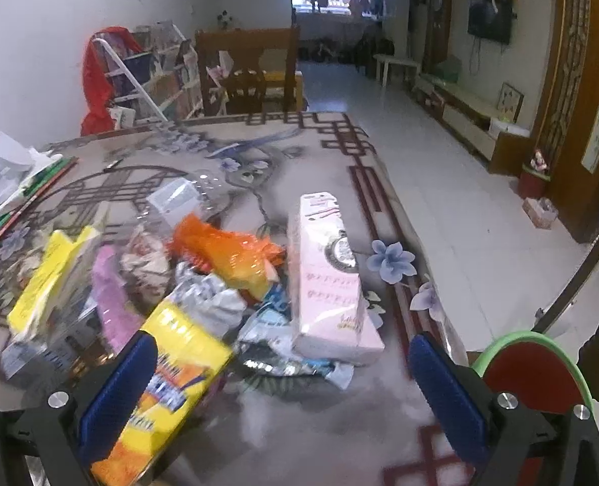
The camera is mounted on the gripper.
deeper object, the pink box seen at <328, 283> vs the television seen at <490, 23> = television
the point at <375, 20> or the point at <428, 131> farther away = point at <375, 20>
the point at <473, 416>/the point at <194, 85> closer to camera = point at <473, 416>
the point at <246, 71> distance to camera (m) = 1.08
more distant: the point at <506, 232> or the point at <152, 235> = point at <506, 232>
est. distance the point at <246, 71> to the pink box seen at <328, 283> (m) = 1.13
